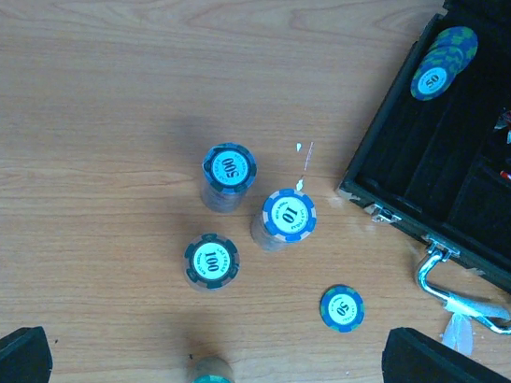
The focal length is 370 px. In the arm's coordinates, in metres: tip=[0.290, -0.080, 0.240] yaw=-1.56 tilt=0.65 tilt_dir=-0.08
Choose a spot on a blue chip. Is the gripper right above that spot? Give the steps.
Blue chip: pixel (341, 307)
Where the gripper would land: (198, 313)
Error right in the picture: about 0.126 m
Error up in the picture: about 0.005 m
Picture right, in the arm's axes = (cos(yaw), sin(yaw)) = (cos(-1.56), sin(-1.56)) = (0.011, -1.000)
Picture up, in the arm's axes = (-sin(yaw), cos(yaw)) = (1.000, 0.011)
Move = error right * picture right + error up * picture up = 0.126 * (0.011, -1.000) + 0.005 * (1.000, 0.011) = (0.006, -0.126) m
New position = tip + move = (0.290, -0.080) + (0.006, -0.126) = (0.296, -0.206) m
Distance to move = sqrt(0.006^2 + (-0.126)^2) = 0.126 m
Lined up (within 0.02 m)? 0.126 >= 0.02, so no
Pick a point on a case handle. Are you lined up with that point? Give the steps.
Case handle: pixel (482, 312)
Where the gripper would land: (198, 313)
Error right in the picture: about 0.251 m
Error up in the picture: about -0.001 m
Picture right, in the arm's axes = (cos(yaw), sin(yaw)) = (cos(-1.56), sin(-1.56)) = (0.011, -1.000)
Picture up, in the arm's axes = (-sin(yaw), cos(yaw)) = (1.000, 0.011)
Move = error right * picture right + error up * picture up = 0.251 * (0.011, -1.000) + (-0.001) * (1.000, 0.011) = (0.002, -0.251) m
New position = tip + move = (0.290, -0.080) + (0.002, -0.251) = (0.292, -0.331) m
Distance to move = sqrt(0.002^2 + (-0.251)^2) = 0.251 m
Lined up (within 0.02 m)? 0.251 >= 0.02, so no
